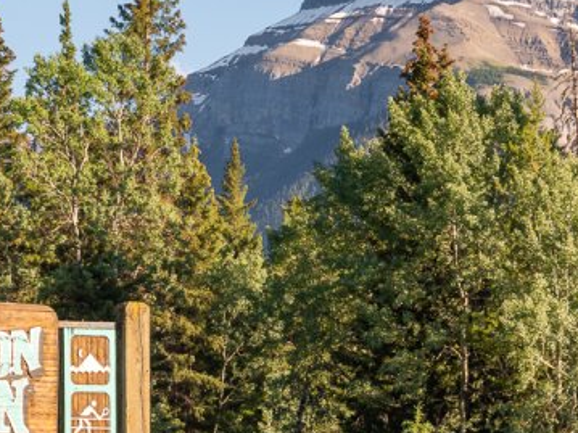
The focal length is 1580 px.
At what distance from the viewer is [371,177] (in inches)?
2009

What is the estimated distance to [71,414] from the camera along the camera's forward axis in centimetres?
1766

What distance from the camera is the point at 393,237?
50.2 metres

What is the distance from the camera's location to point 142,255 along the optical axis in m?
50.4

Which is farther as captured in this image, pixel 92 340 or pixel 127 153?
pixel 127 153

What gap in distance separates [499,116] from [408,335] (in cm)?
831

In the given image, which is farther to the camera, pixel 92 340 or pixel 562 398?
pixel 562 398

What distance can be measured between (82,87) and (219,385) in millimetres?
11274

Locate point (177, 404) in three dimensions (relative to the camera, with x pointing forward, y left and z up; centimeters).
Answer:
(5245, 371, -629)

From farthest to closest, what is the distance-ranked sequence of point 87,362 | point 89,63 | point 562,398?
1. point 89,63
2. point 562,398
3. point 87,362

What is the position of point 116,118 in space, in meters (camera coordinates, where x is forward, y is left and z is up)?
(55.42, 6.07, 3.46)

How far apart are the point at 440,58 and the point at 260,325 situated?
11641mm

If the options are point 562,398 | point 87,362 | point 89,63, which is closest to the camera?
point 87,362

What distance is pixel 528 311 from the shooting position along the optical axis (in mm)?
46587

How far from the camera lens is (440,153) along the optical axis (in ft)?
162

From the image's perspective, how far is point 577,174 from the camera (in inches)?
2168

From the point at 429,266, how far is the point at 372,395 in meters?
4.37

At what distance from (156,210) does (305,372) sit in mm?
7852

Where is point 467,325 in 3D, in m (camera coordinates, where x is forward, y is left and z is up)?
(48.88, -5.50, -3.38)

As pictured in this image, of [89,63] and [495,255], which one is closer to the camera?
[495,255]

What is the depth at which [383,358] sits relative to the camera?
5002cm

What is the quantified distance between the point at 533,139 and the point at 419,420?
42.8 ft

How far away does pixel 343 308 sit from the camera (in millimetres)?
51027
